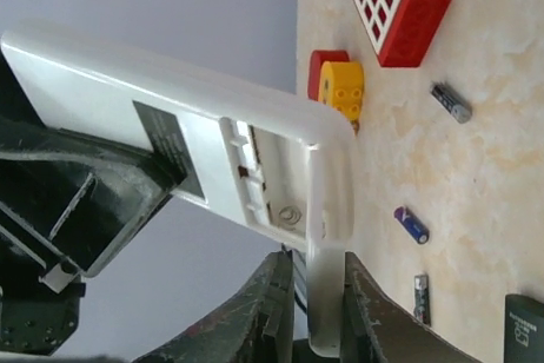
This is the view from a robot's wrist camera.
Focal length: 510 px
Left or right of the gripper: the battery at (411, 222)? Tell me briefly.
The answer is right.

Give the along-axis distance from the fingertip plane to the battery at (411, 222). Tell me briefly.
About 16.4 centimetres, forward only.

